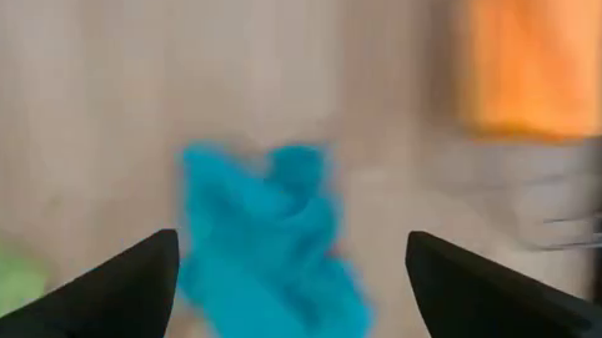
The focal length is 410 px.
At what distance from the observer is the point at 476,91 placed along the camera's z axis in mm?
275

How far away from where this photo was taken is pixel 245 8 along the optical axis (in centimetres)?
30.3

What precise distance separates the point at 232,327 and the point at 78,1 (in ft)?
0.89

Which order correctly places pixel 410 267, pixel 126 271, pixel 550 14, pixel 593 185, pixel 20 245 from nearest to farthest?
1. pixel 126 271
2. pixel 410 267
3. pixel 550 14
4. pixel 20 245
5. pixel 593 185

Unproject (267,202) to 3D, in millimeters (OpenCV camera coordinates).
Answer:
(-25, 25, 298)

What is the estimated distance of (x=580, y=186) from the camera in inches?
15.21

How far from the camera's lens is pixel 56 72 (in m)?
0.28

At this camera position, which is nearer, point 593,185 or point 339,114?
point 339,114

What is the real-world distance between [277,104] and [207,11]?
3.36 inches

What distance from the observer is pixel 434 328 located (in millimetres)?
97

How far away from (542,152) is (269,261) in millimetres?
257

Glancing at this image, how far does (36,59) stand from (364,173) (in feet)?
0.87

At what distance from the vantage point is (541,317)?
67 mm

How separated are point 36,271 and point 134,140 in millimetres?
135

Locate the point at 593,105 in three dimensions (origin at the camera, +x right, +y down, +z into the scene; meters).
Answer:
(0.186, -0.040, 0.276)

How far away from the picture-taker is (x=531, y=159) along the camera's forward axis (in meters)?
0.37

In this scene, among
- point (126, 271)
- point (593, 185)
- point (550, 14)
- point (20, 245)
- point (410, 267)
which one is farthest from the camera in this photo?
point (593, 185)

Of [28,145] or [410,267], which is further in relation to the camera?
[28,145]

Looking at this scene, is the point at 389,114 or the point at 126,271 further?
the point at 389,114

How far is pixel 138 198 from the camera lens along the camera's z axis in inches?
12.30

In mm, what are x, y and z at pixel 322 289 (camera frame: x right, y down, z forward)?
(17, 101, 337)

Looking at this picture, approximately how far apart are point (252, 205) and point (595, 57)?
24.1 centimetres

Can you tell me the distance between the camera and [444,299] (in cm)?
9.2
